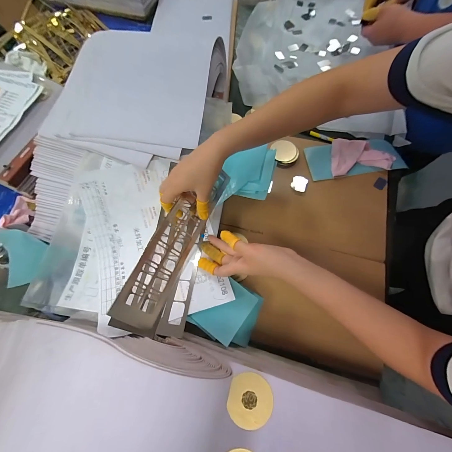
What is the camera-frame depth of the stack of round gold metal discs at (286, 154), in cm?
52.5
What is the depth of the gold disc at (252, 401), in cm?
28.7
